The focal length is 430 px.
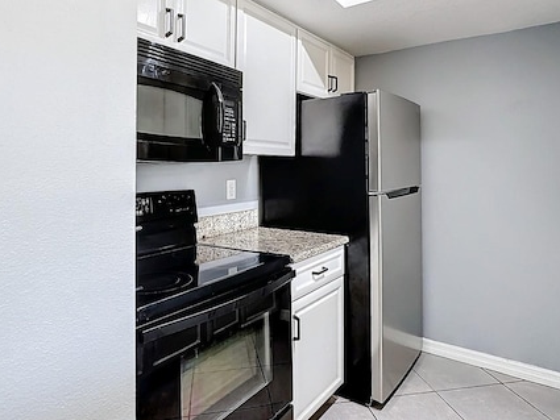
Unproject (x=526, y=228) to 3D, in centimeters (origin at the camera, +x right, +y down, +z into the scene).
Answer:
(149, 10, 265)

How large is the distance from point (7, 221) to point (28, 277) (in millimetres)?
117

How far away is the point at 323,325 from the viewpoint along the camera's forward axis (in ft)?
7.20

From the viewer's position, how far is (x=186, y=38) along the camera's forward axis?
66.1 inches

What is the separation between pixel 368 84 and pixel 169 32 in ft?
6.15

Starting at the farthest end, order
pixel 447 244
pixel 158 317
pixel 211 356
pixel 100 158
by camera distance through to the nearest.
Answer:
1. pixel 447 244
2. pixel 211 356
3. pixel 158 317
4. pixel 100 158

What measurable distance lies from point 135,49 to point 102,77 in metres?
0.13

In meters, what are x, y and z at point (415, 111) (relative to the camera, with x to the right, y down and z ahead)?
(0.86, -0.63, 2.69)

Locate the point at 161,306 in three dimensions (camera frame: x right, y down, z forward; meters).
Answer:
(-0.33, 0.26, 1.22)

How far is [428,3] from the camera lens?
207cm

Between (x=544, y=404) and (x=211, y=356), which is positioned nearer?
(x=211, y=356)

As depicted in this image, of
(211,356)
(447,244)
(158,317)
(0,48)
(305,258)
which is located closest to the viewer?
(0,48)

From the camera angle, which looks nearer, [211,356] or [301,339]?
[211,356]

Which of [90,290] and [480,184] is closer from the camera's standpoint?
[90,290]

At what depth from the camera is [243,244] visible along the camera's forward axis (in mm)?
2147

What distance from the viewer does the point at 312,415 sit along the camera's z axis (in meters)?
2.25

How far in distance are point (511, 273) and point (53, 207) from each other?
8.82ft

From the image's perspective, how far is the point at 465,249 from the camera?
2.85m

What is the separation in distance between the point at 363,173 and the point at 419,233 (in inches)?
34.8

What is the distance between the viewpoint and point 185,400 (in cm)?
135

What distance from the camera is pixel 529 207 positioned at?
103 inches

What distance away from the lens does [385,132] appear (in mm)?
2230

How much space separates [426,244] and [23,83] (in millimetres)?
2698
